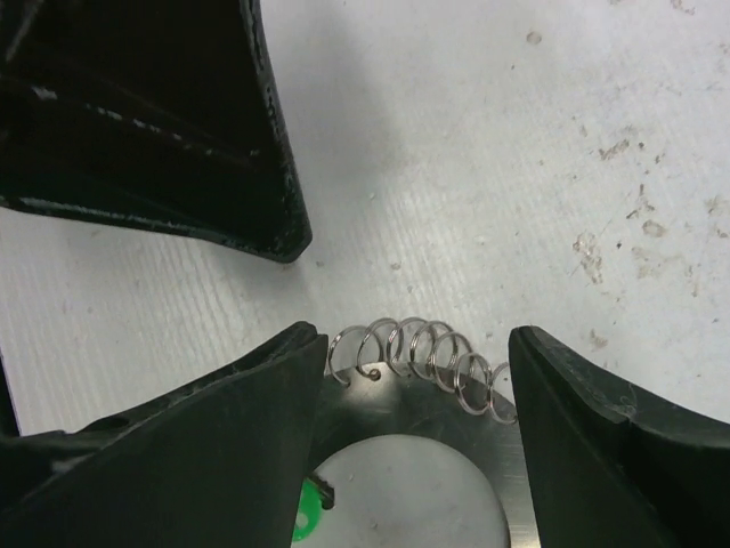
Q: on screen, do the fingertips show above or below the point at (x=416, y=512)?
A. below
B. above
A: B.
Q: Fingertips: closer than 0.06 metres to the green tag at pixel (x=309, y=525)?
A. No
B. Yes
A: A.
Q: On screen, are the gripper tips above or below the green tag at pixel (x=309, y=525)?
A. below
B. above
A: B.
